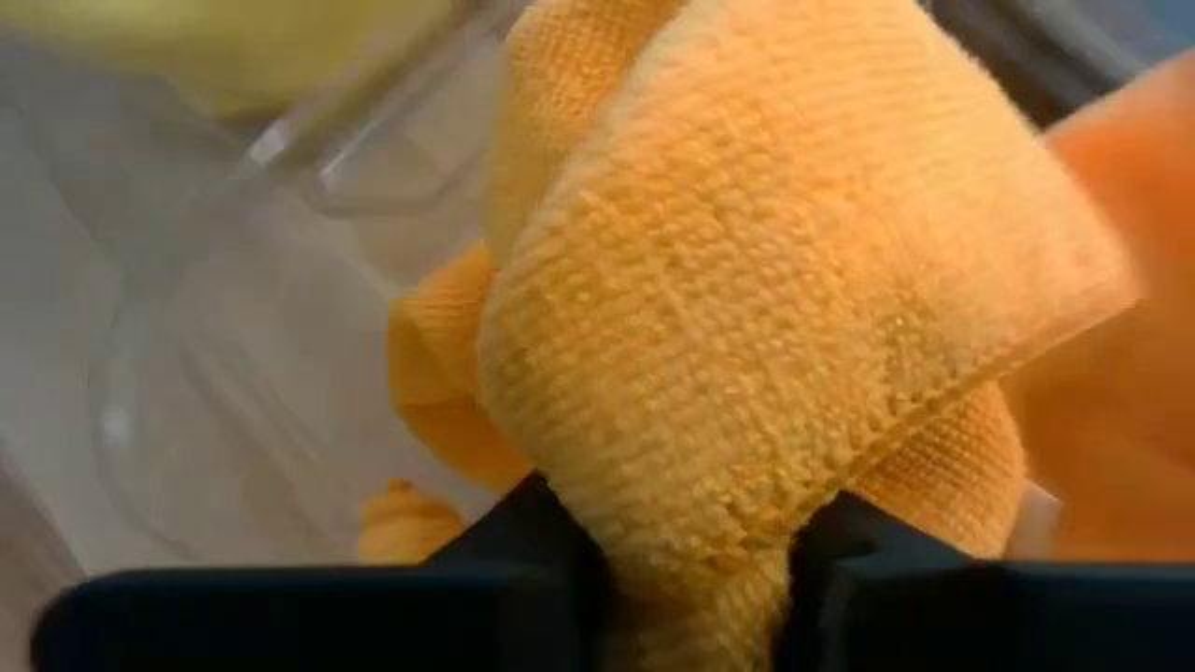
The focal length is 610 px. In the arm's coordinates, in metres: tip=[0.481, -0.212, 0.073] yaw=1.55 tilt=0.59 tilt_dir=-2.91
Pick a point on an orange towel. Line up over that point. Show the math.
Orange towel: at (785, 318)
Going straight down, the gripper lands at: (666, 441)
Error right in the picture ≈ 0.016 m
Error up in the picture ≈ 0.011 m
Picture right, in the arm's axes = (cos(yaw), sin(yaw)) = (cos(1.55), sin(1.55)) = (0.021, 1.000)
Picture up, in the arm's axes = (-sin(yaw), cos(yaw)) = (-1.000, 0.021)
Move = error right × picture right + error up × picture up = 0.016 × (0.021, 1.000) + 0.011 × (-1.000, 0.021) = (-0.011, 0.016) m
Target = tip + move = (0.481, -0.212) + (-0.011, 0.016) = (0.470, -0.196) m
Length of the move = √((-0.011)² + 0.016²) = 0.019 m
Already lined up (within 0.02 m)? 0.019 < 0.02, so yes
